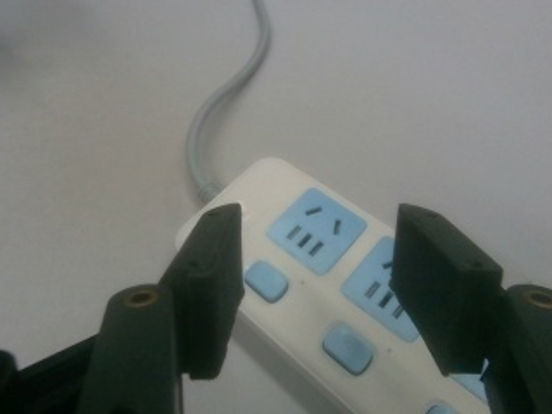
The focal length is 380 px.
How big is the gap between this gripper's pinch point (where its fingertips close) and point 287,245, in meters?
0.054

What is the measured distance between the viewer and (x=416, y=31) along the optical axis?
11.13 inches

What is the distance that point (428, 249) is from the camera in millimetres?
83

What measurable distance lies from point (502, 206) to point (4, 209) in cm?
28.6

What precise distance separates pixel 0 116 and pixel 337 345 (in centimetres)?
28.6

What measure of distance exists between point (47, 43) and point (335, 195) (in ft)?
0.979

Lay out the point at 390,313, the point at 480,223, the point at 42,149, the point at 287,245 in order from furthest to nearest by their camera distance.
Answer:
1. the point at 42,149
2. the point at 480,223
3. the point at 287,245
4. the point at 390,313

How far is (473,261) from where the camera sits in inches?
2.91

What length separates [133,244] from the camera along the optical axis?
0.676 feet

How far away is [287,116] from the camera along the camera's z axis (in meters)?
0.247

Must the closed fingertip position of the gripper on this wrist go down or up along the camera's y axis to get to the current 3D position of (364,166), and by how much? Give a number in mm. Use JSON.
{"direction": "up", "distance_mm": 30}

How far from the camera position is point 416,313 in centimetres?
8.9

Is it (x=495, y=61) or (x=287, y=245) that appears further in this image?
(x=495, y=61)

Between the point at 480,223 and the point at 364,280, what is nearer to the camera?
the point at 364,280

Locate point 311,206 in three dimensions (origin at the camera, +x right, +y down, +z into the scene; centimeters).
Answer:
(1.7, 0.0, 17.5)

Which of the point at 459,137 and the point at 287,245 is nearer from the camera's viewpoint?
the point at 287,245

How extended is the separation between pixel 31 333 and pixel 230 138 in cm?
15.0

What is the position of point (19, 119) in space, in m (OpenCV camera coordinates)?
(-0.183, -0.062, 0.271)

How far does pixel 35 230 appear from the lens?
8.55 inches

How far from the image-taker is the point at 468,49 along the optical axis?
0.267 m

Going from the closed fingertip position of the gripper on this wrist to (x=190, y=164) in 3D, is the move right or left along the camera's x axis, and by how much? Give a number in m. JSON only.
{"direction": "left", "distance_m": 0.059}

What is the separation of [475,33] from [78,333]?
0.325 meters

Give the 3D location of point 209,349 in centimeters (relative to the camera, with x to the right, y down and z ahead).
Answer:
(-1.3, 2.8, 7.3)

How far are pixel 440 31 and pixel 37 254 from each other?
0.311 meters

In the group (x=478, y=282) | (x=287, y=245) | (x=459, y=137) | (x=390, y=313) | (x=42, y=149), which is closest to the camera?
(x=478, y=282)

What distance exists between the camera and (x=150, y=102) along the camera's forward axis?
26.9 cm

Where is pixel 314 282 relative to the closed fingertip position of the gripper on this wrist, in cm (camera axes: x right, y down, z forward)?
(0.4, 2.4, 4.1)
